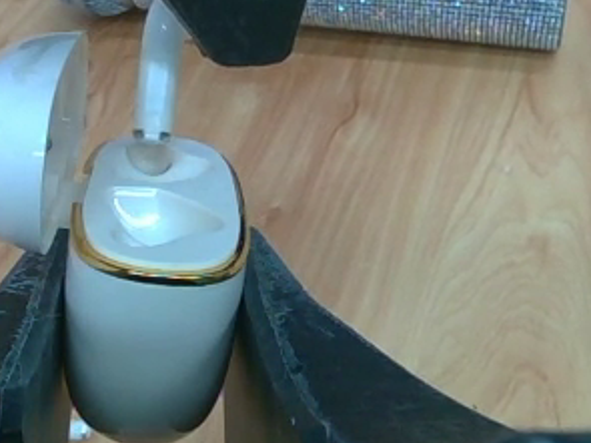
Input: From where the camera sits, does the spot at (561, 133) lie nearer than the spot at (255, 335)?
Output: No
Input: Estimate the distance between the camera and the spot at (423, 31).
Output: The spot at (423, 31) is at a depth of 36.0 centimetres.
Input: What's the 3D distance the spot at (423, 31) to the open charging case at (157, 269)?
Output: The segment joining the spot at (423, 31) and the open charging case at (157, 269) has a length of 28.2 centimetres.
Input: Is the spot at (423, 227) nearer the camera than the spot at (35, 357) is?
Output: No
